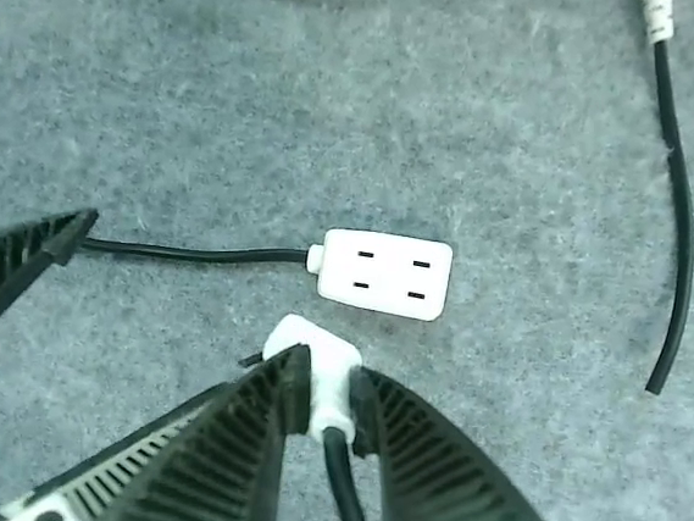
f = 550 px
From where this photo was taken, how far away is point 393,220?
0.221 m

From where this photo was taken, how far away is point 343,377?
0.131 m

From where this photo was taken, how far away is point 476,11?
0.211 m

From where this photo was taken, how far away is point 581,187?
0.206 m

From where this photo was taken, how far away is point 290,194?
0.229 m

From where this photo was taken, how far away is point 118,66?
0.241 m

